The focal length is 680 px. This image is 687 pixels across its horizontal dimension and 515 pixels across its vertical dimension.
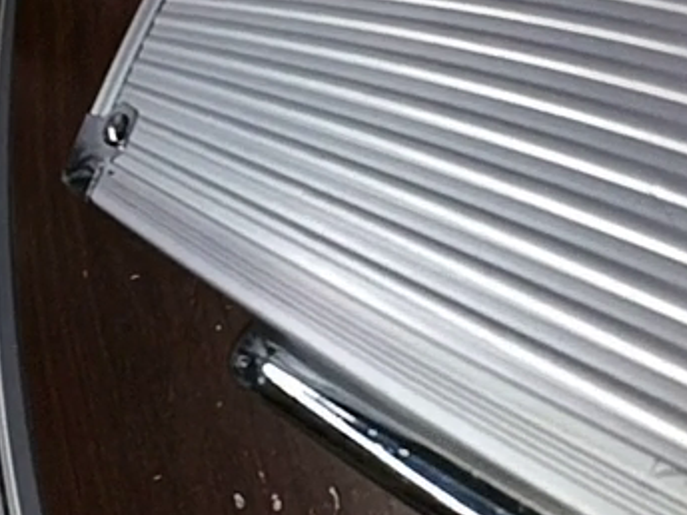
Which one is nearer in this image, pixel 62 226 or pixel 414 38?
pixel 414 38

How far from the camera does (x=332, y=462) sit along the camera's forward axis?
150 millimetres

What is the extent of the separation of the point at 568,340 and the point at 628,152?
0.060 ft

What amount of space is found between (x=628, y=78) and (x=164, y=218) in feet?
0.23

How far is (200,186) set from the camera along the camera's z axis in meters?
0.10

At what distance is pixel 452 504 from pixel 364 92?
4.9cm

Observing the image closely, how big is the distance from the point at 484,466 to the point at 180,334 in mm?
146

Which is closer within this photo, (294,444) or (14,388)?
(294,444)

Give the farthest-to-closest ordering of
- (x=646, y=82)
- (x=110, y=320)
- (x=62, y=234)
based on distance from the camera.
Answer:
(x=62, y=234), (x=110, y=320), (x=646, y=82)

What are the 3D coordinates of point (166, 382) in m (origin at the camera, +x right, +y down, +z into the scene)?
(-0.053, 0.036, 0.194)

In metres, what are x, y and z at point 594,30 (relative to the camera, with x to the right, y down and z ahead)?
(0.025, -0.024, 0.064)

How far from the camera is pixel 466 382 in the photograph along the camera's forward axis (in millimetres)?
64

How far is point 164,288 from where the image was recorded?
0.668ft

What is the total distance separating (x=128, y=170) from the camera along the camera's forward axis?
0.11 metres

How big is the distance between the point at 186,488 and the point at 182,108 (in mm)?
116

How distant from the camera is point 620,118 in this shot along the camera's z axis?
0.06 meters

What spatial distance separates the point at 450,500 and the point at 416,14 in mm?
56

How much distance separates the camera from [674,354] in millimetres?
52

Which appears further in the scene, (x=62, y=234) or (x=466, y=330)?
(x=62, y=234)

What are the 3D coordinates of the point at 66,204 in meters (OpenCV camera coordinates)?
(-0.112, -0.022, 0.259)

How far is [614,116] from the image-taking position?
0.06 m

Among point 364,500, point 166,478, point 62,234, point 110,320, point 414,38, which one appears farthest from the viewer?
point 62,234

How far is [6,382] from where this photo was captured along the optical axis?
266 mm
